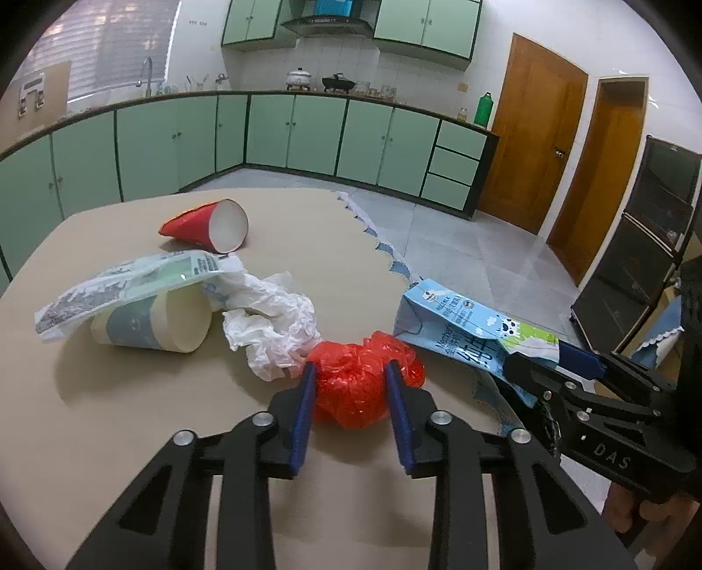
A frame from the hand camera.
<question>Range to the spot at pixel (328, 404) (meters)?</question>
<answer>0.114</answer>
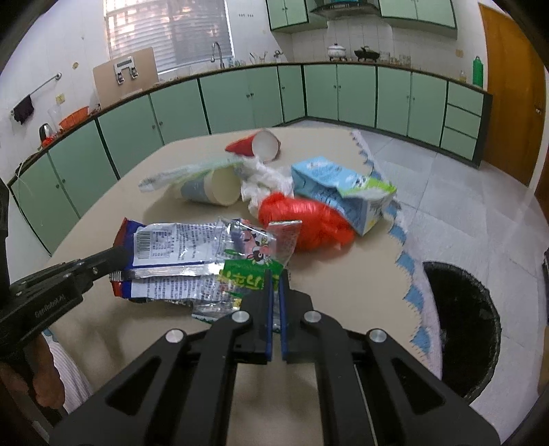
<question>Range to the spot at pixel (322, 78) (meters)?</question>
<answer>1.932</answer>
